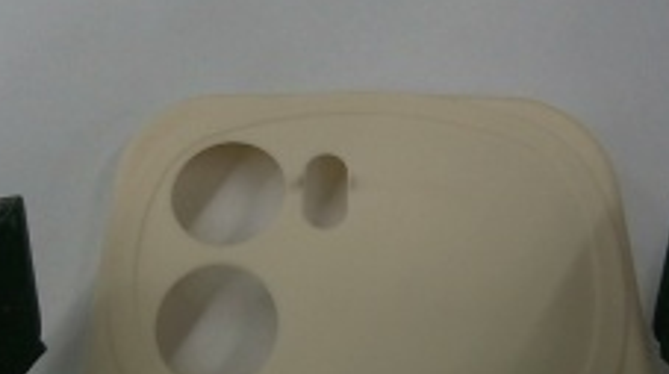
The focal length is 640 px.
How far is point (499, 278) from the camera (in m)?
0.10
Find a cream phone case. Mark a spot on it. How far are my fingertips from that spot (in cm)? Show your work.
Where the fingertips would meet: at (348, 213), depth ≈ 11.4 cm
Cream phone case: at (363, 316), depth ≈ 9.7 cm
Forward = object depth - fingertip depth = 9.7 - 11.4 = -1.7 cm
Right of the fingertips ≈ 0.1 cm
Down from the fingertips ≈ 1.5 cm
Straight-line distance = √(forward² + right² + down²) = √((-1.7)² + 0.1² + 1.5²) = 2.3 cm
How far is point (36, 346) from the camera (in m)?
0.09
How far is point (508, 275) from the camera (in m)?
0.10
